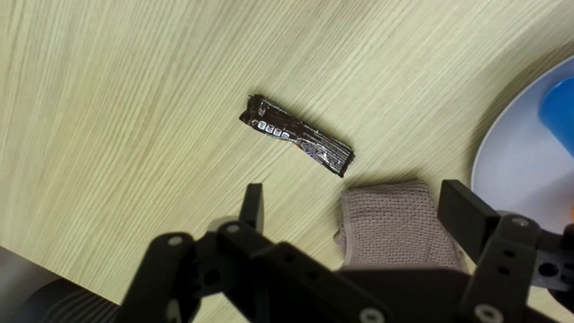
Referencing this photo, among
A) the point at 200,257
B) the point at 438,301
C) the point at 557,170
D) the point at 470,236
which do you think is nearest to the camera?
the point at 438,301

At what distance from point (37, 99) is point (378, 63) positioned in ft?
1.281

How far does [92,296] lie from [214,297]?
502 mm

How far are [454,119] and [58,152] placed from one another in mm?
477

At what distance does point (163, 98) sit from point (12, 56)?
0.173 metres

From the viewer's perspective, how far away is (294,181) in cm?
39.6

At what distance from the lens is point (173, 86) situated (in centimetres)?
35.4

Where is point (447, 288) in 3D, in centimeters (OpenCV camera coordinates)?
(4.1, 3.4, 8.6)

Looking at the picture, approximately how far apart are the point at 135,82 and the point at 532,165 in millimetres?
430

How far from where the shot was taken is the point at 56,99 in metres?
0.383

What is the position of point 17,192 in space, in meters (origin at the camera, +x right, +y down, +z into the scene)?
(-0.393, 0.050, 0.473)

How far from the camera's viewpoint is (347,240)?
1.211 ft

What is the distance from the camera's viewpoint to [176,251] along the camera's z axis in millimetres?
101

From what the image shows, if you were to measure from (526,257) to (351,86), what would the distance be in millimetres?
259

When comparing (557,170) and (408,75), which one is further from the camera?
(557,170)

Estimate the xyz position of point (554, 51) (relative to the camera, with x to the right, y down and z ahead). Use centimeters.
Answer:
(23.2, -9.3, 28.7)

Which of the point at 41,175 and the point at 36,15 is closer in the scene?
the point at 36,15

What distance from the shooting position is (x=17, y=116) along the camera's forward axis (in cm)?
40.3

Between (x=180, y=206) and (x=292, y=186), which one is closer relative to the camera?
(x=292, y=186)

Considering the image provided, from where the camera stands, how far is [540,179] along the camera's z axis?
346 mm

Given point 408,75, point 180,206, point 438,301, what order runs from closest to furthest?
point 438,301 → point 408,75 → point 180,206

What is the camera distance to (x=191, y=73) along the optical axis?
34.4 cm

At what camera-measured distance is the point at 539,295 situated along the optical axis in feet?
1.432
